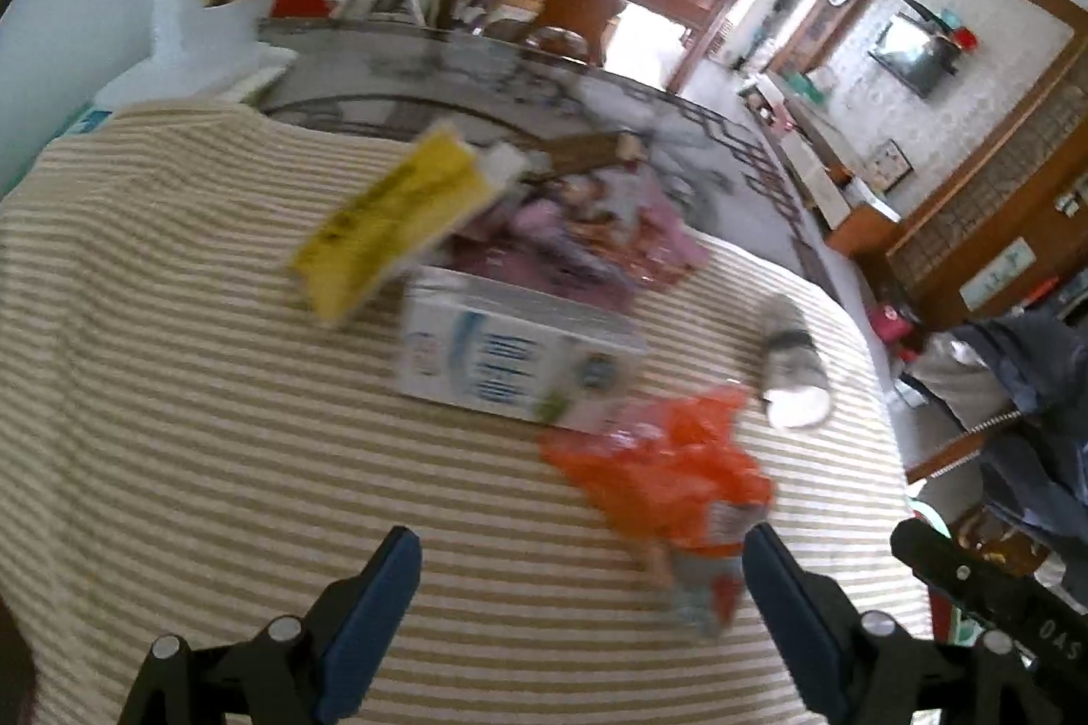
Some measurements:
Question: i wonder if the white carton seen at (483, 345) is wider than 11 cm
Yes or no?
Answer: no

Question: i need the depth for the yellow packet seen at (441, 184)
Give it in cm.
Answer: 20.7

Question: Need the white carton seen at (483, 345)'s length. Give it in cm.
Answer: 10.7

